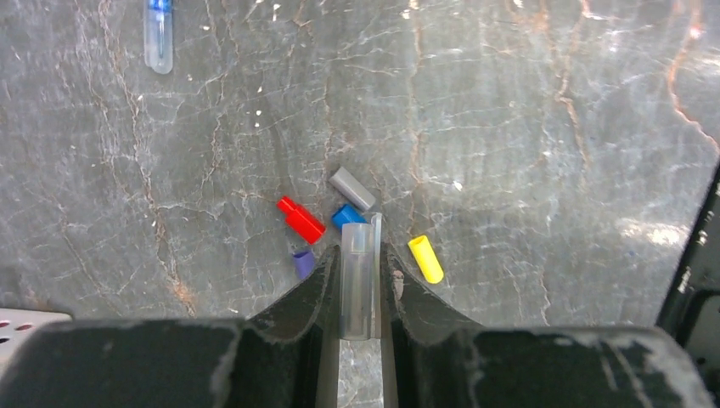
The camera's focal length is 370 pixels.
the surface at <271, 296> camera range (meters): 0.253
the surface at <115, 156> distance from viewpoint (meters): 0.229
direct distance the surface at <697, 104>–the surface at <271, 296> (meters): 0.297
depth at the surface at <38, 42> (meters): 0.214
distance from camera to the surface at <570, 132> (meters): 0.226
